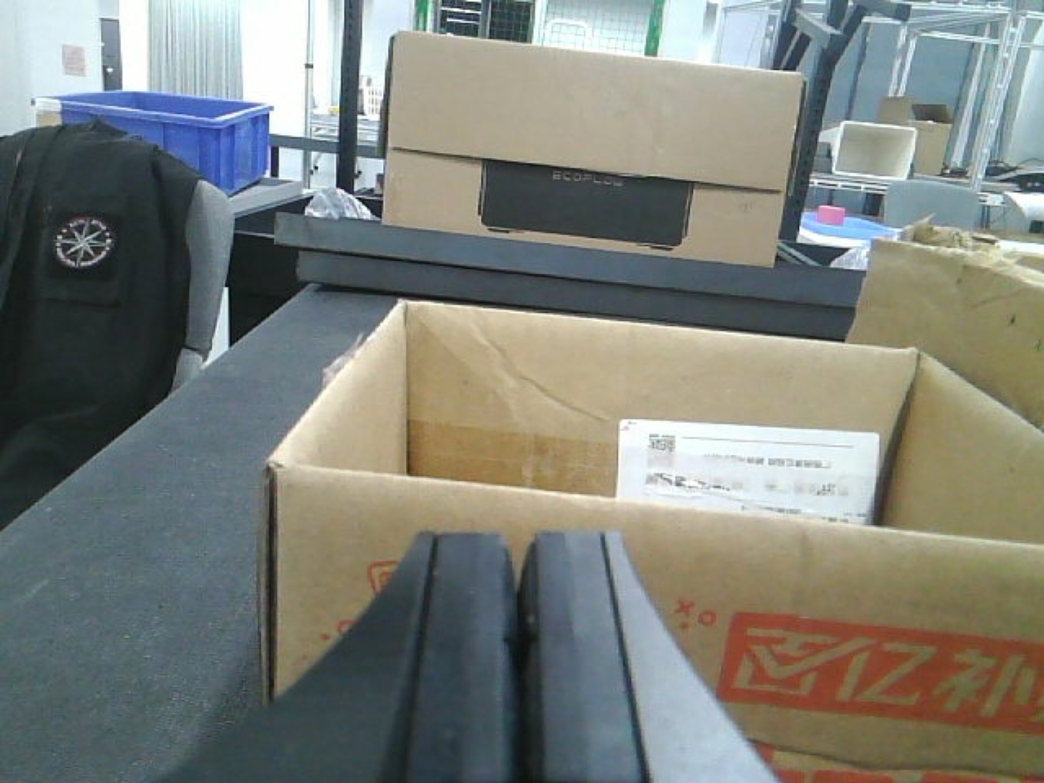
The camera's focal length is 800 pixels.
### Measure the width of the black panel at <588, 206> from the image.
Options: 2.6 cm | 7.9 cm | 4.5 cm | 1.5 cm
7.9 cm

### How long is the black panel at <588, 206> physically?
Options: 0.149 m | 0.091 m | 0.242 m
0.242 m

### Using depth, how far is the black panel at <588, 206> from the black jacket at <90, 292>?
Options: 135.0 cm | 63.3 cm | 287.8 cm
63.3 cm

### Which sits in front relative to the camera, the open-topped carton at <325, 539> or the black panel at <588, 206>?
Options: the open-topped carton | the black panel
the open-topped carton

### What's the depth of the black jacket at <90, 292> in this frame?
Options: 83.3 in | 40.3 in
40.3 in

